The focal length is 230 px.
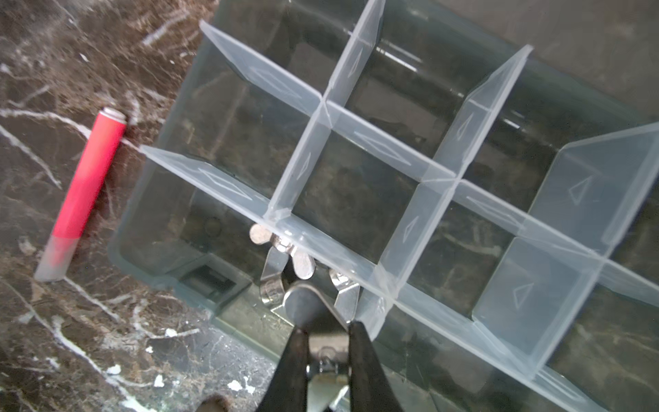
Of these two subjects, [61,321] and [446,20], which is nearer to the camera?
[446,20]

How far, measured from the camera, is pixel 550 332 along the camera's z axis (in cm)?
11.0

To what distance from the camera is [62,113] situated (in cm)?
18.5

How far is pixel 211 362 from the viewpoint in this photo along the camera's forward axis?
18.2cm

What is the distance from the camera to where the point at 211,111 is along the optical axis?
0.175 metres

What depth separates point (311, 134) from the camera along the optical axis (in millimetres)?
116

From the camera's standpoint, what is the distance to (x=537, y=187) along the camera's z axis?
15.9 cm

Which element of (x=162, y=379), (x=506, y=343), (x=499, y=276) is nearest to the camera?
(x=506, y=343)

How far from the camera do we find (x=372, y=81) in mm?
163

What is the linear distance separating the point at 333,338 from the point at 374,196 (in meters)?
0.100

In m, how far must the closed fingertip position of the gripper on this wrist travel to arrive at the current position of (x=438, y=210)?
0.072

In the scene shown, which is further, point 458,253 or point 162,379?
point 162,379

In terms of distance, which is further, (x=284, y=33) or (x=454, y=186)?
(x=284, y=33)

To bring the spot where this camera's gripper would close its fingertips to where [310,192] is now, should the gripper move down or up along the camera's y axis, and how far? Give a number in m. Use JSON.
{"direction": "up", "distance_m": 0.058}

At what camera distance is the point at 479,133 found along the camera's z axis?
107 millimetres

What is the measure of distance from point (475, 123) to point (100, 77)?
0.877 ft

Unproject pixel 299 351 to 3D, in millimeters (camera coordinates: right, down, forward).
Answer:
(-10, 45, 76)

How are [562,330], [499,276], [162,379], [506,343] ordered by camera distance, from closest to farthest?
[562,330]
[506,343]
[499,276]
[162,379]

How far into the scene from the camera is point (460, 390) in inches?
6.61

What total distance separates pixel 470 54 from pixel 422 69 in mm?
36

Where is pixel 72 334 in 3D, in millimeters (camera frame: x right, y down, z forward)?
(-211, 100, 190)

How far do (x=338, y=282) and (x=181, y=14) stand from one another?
0.715 feet

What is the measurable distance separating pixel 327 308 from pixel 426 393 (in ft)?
0.456

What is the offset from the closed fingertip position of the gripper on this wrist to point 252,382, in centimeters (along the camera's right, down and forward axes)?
(-5.9, 8.0, 8.6)

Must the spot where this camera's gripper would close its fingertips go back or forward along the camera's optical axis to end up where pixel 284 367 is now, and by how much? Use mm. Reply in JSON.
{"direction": "back", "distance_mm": 25}

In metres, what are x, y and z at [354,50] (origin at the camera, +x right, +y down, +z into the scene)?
(0.012, -0.071, 0.114)

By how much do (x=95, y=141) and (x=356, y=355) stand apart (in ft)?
0.724
